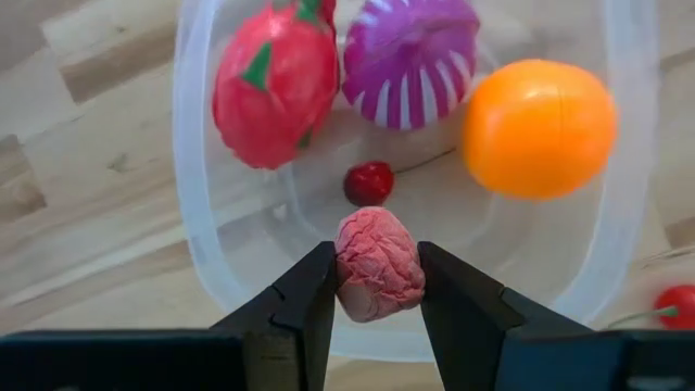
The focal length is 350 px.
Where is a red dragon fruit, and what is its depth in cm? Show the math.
Position in the image: (276, 83)
Edges: (215, 84), (338, 84)
Apparent size = 338 − 215 = 123 px
Physical size ≈ 4.6 cm
Depth = focal length × physical size ÷ apparent size = 350 × 4.6 ÷ 123 = 13.1 cm
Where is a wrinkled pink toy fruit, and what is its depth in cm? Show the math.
Position in the image: (380, 270)
Edges: (359, 210), (389, 314)
Apparent size = √((389 − 359)² + (314 − 210)²) = 108 px
Physical size ≈ 2.9 cm
Depth = focal length × physical size ÷ apparent size = 350 × 2.9 ÷ 108 = 9.4 cm
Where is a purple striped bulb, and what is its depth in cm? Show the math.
Position in the image: (411, 36)
Edges: (344, 59), (474, 67)
Apparent size = √((474 − 344)² + (67 − 59)²) = 130 px
Physical size ≈ 4.7 cm
Depth = focal length × physical size ÷ apparent size = 350 × 4.7 ÷ 130 = 12.7 cm
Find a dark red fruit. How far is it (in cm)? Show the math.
Position in the image: (367, 183)
Edges: (343, 185), (393, 182)
Apparent size = √((393 − 343)² + (185 − 182)²) = 50 px
Physical size ≈ 2.2 cm
Depth = focal length × physical size ÷ apparent size = 350 × 2.2 ÷ 50 = 15.4 cm
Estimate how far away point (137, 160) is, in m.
0.188
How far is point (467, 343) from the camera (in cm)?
7.1
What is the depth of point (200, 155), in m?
0.183
